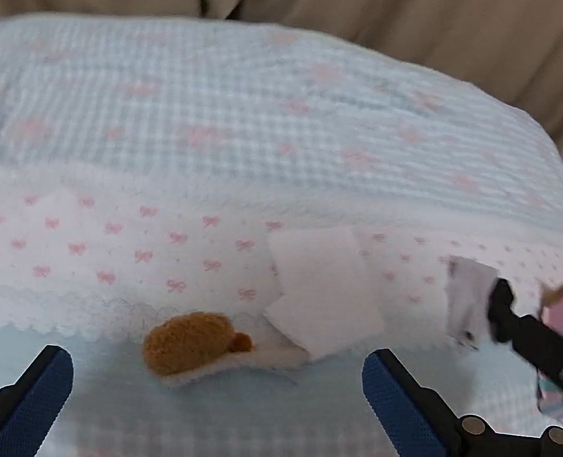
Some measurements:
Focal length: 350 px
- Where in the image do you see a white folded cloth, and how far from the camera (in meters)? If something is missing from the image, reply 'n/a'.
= (x=325, y=290), 0.320 m
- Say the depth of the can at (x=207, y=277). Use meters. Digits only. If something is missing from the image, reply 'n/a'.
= n/a
